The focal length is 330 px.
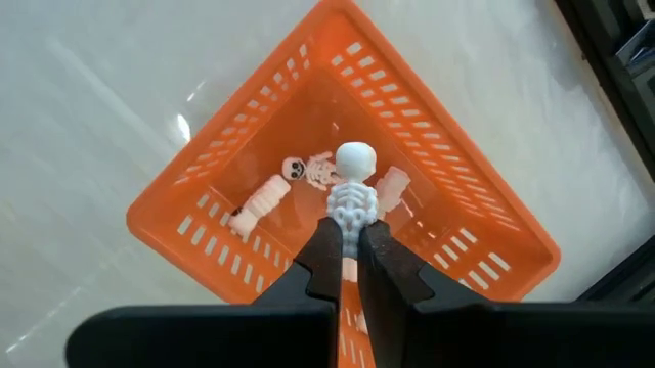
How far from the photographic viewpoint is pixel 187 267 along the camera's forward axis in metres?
0.128

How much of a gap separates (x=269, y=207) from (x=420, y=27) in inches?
4.73

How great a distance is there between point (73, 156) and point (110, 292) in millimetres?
77

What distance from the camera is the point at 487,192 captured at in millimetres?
147

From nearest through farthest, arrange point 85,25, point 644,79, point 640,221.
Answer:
point 85,25, point 644,79, point 640,221

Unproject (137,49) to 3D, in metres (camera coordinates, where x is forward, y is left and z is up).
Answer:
(0.155, 0.088, 0.062)

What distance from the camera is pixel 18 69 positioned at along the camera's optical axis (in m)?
0.150

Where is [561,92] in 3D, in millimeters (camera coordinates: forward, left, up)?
(191, -137, 52)

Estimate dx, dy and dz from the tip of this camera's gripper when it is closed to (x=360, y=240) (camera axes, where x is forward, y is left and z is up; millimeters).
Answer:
(-14, 0, 2)

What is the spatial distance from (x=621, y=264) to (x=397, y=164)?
18.5cm

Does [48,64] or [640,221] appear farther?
[640,221]

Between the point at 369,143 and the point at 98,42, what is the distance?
138mm

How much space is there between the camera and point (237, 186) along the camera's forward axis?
17.4 cm

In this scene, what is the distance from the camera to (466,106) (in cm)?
18.6

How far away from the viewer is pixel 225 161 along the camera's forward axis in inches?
6.63

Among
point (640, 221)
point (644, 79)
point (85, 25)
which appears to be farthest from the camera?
point (640, 221)

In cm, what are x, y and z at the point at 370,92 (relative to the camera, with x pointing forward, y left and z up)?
(15.5, -2.1, 4.2)

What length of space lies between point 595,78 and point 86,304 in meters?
0.319

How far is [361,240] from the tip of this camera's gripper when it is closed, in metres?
0.016

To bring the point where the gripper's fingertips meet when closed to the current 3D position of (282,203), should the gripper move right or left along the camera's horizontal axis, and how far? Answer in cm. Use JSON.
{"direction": "left", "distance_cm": 3.3}

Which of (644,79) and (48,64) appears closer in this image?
(48,64)

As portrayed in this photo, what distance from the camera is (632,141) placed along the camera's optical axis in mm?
206

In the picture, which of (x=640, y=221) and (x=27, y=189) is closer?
(x=27, y=189)

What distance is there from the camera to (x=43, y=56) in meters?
0.150

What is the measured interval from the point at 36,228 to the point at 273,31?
15.8 centimetres

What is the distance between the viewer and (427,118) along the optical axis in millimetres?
132

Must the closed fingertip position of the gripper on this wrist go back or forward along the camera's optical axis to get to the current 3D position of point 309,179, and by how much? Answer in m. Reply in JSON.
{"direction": "forward", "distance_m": 0.062}
